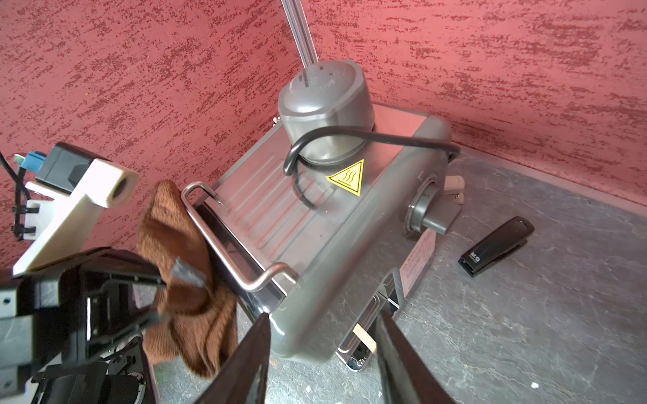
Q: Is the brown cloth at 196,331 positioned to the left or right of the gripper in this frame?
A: left
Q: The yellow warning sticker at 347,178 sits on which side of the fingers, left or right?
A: right
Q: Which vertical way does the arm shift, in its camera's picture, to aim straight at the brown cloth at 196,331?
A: down
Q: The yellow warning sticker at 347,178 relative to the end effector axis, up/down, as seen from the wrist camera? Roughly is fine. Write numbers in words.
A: up twenty-three millimetres
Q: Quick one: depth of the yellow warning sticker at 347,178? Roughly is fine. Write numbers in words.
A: one hundred seventy-three millimetres
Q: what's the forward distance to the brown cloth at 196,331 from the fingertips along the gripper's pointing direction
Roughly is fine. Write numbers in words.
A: sixty millimetres
